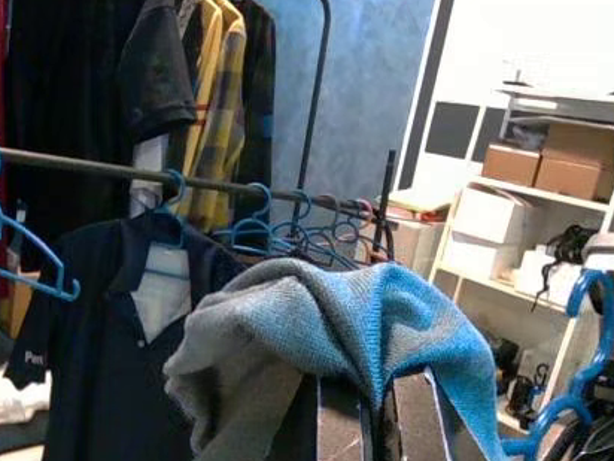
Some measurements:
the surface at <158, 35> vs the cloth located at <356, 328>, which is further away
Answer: The surface at <158, 35> is further away.
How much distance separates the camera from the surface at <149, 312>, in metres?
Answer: Roughly 1.003 metres.
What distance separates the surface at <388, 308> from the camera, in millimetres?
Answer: The surface at <388, 308> sits about 97 millimetres away.
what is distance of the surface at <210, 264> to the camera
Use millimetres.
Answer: Maybe 1007 millimetres.
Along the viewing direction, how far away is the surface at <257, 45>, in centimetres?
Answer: Its depth is about 121.7 centimetres.
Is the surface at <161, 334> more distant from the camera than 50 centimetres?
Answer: yes
